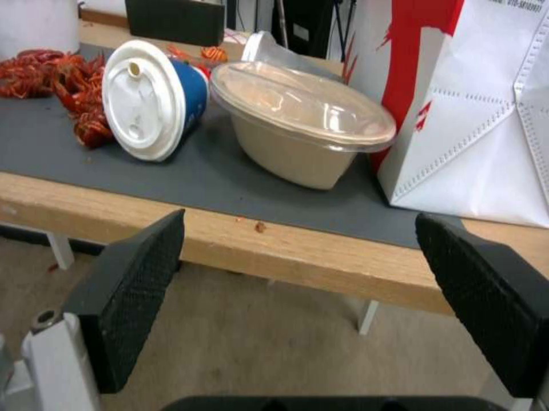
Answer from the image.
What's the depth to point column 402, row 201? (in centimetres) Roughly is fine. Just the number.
29
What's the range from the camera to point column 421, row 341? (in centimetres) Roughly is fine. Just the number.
116
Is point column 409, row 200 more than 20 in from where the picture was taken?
No.
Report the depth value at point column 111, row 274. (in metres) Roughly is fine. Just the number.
0.08
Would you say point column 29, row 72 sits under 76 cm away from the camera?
Yes.
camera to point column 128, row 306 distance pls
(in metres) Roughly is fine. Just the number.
0.08
